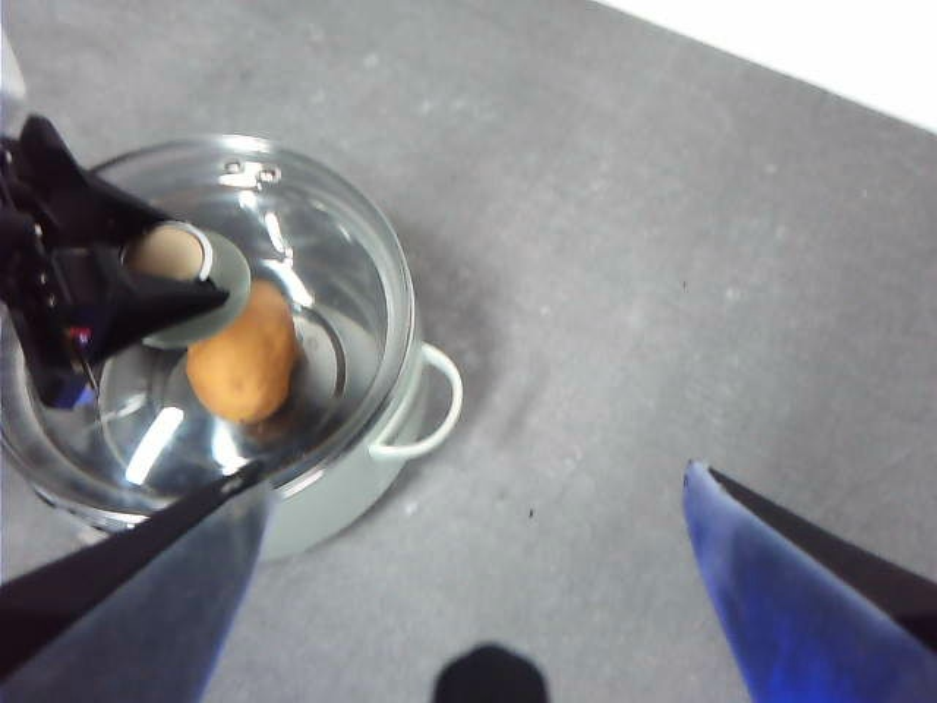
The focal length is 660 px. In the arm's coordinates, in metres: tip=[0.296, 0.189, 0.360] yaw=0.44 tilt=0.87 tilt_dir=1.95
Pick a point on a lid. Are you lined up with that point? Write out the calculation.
Lid: at (122, 454)
Where the gripper would land if lowered straight down: (433, 640)
Error right in the picture: about -0.206 m
Error up in the picture: about 0.102 m
Picture right, in the arm's axes = (cos(yaw), sin(yaw)) = (cos(0.44), sin(0.44)) = (0.905, 0.426)
Picture up, in the arm's axes = (-sin(yaw), cos(yaw)) = (-0.426, 0.905)
Move = error right * picture right + error up * picture up = -0.206 * (0.905, 0.426) + 0.102 * (-0.426, 0.905) = (-0.230, 0.005) m
Target = tip + move = (0.296, 0.189) + (-0.230, 0.005) = (0.066, 0.194) m
Length of the move = sqrt((-0.230)^2 + 0.005^2) = 0.230 m
Lined up (within 0.02 m)? 0.230 >= 0.02, so no
